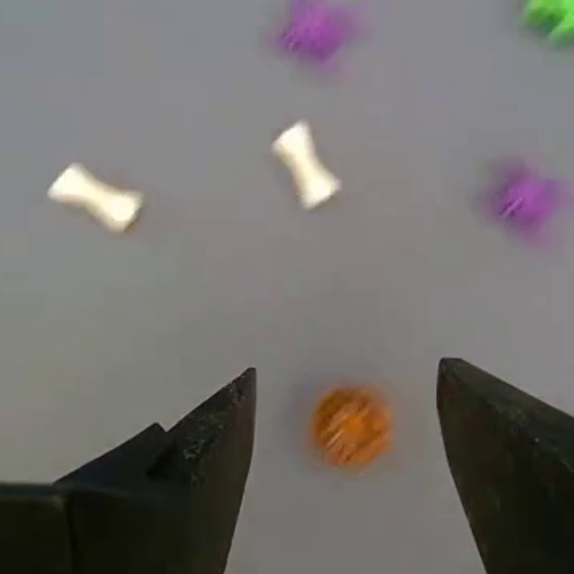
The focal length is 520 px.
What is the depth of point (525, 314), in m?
0.17
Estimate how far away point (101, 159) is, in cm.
16.1
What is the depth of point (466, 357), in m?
0.17
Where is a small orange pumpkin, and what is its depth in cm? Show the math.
Pixel: (350, 424)
Endpoints: (309, 426), (390, 426)
Apparent span = 390 − 309 = 81 px
Real span ≈ 2.4 cm
Distance from the camera = focal length × real span ÷ apparent span = 520 × 2.4 ÷ 81 = 15.4 cm
